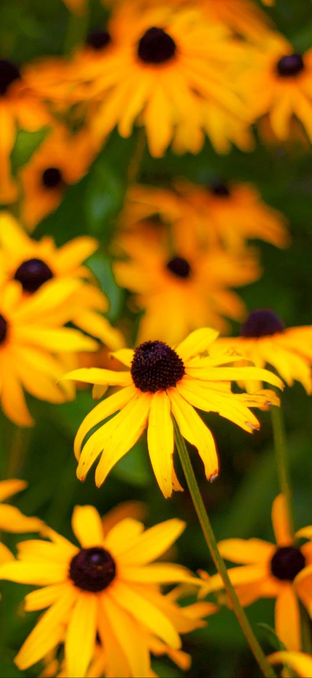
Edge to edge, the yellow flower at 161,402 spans 65 millimeters.
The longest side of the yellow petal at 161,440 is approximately 32 millimeters.
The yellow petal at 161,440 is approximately 8 millimeters in width.
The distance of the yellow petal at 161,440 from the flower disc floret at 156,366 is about 32 millimeters.
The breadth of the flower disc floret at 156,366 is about 17 millimeters.
